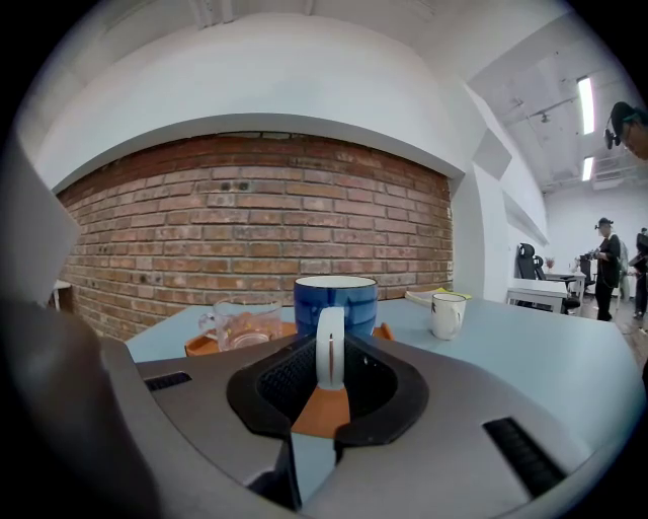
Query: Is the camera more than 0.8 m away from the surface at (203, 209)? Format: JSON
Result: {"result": false}
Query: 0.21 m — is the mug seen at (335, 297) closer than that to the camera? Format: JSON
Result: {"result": true}
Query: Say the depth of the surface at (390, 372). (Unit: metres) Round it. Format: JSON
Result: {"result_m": 0.06}
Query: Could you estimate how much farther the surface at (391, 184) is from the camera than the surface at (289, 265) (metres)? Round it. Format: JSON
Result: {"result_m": 0.10}
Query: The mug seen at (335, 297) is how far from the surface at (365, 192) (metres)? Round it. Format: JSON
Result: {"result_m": 0.60}
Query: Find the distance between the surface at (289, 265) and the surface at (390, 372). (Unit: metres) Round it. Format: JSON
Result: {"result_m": 0.51}
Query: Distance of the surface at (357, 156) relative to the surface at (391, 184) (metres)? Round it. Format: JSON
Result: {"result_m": 0.20}
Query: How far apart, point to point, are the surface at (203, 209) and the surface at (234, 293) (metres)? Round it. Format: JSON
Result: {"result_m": 0.33}
